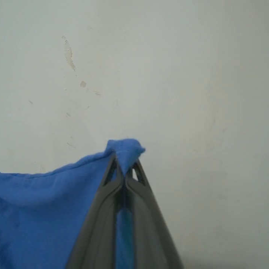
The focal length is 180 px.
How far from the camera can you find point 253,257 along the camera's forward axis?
552 mm

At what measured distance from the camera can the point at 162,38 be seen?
424 millimetres

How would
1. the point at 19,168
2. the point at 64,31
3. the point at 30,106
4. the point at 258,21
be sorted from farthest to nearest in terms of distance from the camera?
the point at 19,168 > the point at 30,106 > the point at 64,31 > the point at 258,21

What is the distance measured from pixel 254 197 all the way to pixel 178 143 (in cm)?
24.7

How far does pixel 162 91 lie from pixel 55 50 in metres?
0.304

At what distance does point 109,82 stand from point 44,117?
0.235 metres

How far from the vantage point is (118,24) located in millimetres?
432

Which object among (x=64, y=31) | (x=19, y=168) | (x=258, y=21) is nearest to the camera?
(x=258, y=21)

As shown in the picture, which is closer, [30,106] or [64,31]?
[64,31]

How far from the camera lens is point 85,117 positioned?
0.516 meters

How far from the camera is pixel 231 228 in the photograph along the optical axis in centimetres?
53.6

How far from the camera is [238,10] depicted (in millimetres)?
383

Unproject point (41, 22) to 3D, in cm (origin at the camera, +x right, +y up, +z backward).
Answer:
(-24.6, 29.4, -46.3)

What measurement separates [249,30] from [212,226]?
0.516m

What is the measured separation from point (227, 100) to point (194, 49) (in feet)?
0.459

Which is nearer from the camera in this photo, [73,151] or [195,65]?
[195,65]

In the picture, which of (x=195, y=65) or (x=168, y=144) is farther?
(x=168, y=144)

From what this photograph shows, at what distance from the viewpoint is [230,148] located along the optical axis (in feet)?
1.531

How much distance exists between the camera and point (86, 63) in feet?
1.549

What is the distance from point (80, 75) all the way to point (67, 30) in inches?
4.58

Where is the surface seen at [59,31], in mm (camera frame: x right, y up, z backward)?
(-194, 268, -461)

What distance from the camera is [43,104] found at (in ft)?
1.744

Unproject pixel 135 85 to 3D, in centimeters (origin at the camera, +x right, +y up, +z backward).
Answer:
(0.1, 12.5, -46.4)
